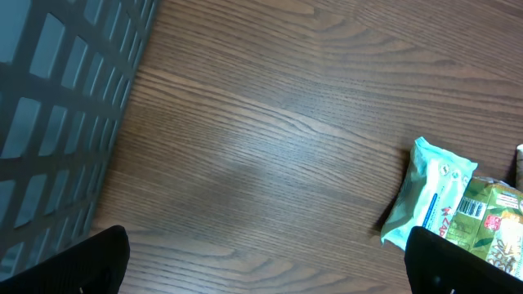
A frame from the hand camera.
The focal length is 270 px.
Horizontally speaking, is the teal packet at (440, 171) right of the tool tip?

yes

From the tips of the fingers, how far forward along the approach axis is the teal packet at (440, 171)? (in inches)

6.8 in

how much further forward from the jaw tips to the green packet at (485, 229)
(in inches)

6.0 in

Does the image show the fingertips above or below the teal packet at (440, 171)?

below

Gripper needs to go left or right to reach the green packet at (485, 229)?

right

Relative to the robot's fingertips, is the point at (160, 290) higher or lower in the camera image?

lower

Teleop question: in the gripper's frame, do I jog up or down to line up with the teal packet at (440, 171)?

down

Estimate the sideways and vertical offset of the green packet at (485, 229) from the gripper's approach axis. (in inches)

9.8 in to the right; 5.4 in down

